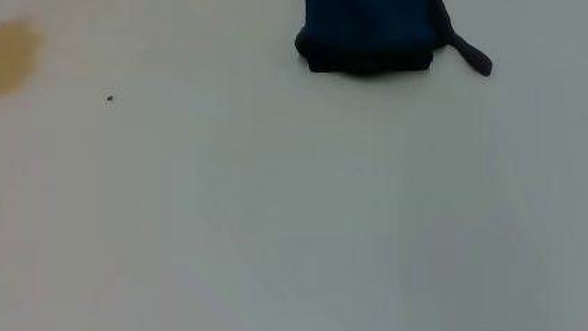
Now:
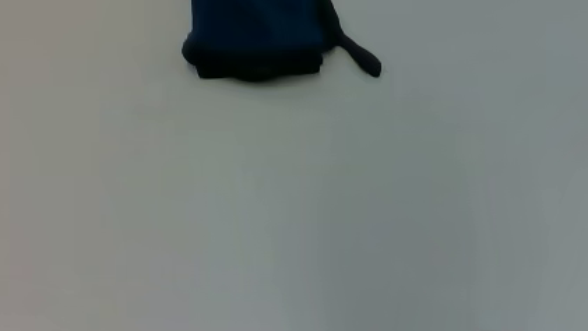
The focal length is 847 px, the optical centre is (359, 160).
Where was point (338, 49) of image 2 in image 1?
[449, 47]
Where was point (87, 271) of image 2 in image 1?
[193, 250]
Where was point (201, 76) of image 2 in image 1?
[312, 69]
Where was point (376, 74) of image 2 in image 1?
[486, 73]
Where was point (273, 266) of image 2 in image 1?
[376, 254]
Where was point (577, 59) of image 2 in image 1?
out of view
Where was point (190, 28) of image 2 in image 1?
[303, 23]
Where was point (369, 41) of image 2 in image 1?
[479, 40]
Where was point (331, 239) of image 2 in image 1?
[436, 232]
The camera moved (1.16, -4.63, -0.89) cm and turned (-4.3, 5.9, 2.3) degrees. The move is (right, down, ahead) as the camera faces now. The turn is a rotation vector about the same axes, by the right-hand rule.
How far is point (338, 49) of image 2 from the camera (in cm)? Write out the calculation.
Same point in image 1: (449, 47)
Lens distortion: small
With the camera's turn undone = (449, 47) rotated by (4.3, -5.9, -2.3) degrees = (356, -20)
Disparity in y = -20 - 49 = -69 px
Pixels from centre = -20 - 160 = -180 px
Depth = (focal length * move down - pixels from centre * move ahead) / disparity = (847 * (-4.63) - (-180) * (-0.89)) / (-69) = (-3921.61 - 160.2) / (-69) = -4081.81 / (-69) = 59.2 cm
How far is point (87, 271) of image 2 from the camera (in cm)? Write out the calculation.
Same point in image 1: (193, 250)
Lens distortion: small
With the camera's turn undone = (193, 250) rotated by (4.3, -5.9, -2.3) degrees = (104, 196)
Disparity in y = 196 - 271 = -75 px
Pixels from centre = 196 - 160 = 36 px
Depth = (focal length * move down - pixels from centre * move ahead) / disparity = (847 * (-4.63) - 36 * (-0.89)) / (-75) = (-3921.61 - (-32.04)) / (-75) = -3889.57 / (-75) = 51.9 cm
